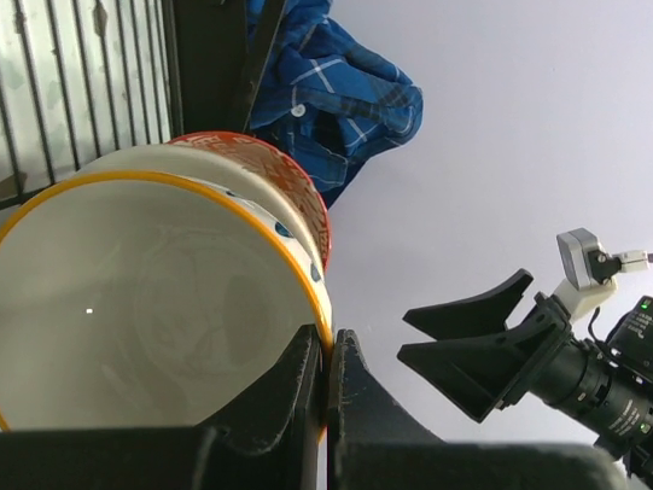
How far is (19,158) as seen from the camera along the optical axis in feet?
0.65

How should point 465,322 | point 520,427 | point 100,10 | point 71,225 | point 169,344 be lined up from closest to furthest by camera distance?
point 71,225
point 169,344
point 100,10
point 465,322
point 520,427

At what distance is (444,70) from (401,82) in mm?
136

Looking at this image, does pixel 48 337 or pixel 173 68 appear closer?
pixel 48 337

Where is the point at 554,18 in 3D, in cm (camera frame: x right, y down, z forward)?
(26.3, -26.0, 53.0)

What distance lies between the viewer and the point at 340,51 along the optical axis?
39.8 centimetres

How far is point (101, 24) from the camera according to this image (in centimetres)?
25.8

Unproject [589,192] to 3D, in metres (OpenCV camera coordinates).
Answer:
(0.335, -0.067, 0.579)

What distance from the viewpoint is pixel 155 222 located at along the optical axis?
0.15 m

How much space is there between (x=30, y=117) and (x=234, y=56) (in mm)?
126

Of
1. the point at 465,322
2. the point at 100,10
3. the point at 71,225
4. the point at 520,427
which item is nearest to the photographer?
the point at 71,225

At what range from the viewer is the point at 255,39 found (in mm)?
284

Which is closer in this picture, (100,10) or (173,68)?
(100,10)

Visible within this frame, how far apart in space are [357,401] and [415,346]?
28.7 cm

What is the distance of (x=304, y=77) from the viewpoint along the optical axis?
0.37 m

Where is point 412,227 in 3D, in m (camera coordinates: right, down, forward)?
(0.112, -0.022, 0.606)

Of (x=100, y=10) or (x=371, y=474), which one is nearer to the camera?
(x=371, y=474)

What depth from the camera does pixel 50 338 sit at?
157mm

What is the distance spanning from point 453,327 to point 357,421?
38.1 centimetres

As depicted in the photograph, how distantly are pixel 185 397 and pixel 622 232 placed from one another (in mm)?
607

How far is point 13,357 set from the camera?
0.15m

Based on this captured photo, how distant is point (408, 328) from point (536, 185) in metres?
0.25

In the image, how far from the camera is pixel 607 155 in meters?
0.56
